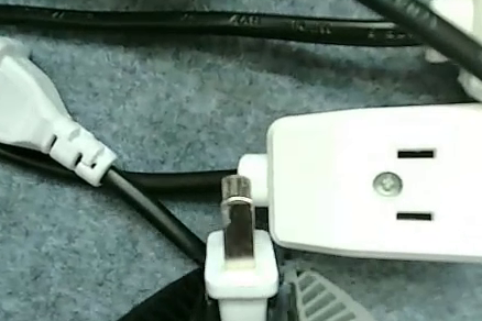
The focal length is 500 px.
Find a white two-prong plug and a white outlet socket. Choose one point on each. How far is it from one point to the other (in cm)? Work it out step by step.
White two-prong plug: pixel (242, 267), depth ≈ 10.9 cm
White outlet socket: pixel (398, 177), depth ≈ 9.8 cm
Offset across the image ≈ 3.6 cm
Depth offset = 10.9 − 9.8 = 1.1 cm
Total distance = √(offset across the image² + depth offset²) = √(3.6² + 1.1²) = 3.8 cm
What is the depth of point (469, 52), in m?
0.091
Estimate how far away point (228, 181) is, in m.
0.109
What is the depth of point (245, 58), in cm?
11.9
